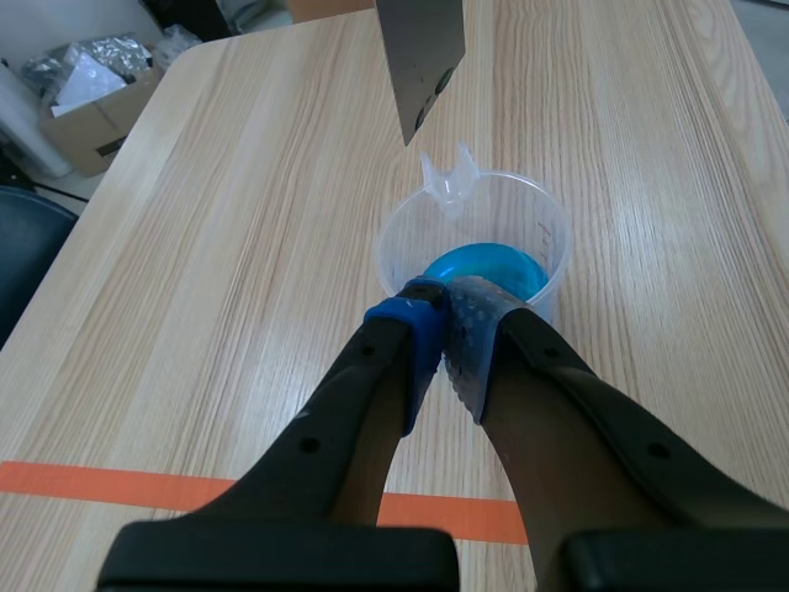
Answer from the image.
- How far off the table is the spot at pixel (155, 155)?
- About 0.0 centimeters.
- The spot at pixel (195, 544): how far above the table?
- About 22.7 centimeters.
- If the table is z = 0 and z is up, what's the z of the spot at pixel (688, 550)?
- About 21.8 centimeters.
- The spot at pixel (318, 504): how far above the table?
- About 21.3 centimeters.
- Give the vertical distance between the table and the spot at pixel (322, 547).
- About 22.5 centimeters.
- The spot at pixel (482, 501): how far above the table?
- About 0.0 centimeters.
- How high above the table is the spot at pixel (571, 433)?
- About 19.4 centimeters.
